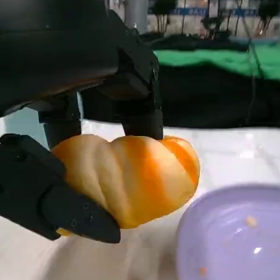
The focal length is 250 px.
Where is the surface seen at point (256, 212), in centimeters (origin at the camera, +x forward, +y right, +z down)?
(23.1, 10.7, 6.6)

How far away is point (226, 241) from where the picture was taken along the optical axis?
0.202m

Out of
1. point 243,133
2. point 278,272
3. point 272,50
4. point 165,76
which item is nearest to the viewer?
point 278,272

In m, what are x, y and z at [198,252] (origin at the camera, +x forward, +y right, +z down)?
(0.188, 0.044, 0.086)

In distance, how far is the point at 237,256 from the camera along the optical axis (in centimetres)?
18.9

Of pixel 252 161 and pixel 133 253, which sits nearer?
pixel 133 253

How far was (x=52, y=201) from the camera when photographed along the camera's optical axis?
9.0 centimetres

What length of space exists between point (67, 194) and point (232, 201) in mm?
183

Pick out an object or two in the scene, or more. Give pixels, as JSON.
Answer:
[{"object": "bread", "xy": [128, 176]}]

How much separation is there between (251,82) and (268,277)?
1.726 ft

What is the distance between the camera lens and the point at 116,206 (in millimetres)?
116

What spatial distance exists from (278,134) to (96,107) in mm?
394

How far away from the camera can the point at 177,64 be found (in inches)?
23.75

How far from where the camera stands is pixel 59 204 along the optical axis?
3.65 inches

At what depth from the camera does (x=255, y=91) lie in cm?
61.5

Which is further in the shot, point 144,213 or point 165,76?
point 165,76

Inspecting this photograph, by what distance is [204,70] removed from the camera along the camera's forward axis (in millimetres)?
607

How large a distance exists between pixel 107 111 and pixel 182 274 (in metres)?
0.479
